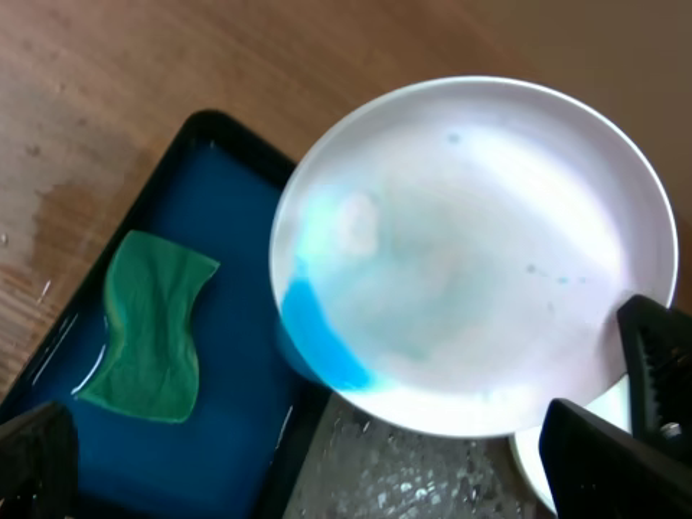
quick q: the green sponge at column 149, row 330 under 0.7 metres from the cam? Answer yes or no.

yes

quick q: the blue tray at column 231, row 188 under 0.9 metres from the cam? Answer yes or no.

yes

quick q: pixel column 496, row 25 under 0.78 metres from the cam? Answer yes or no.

yes

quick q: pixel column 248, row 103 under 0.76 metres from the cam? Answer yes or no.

yes

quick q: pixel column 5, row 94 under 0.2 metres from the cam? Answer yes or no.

no

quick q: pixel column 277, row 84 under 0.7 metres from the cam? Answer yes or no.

yes

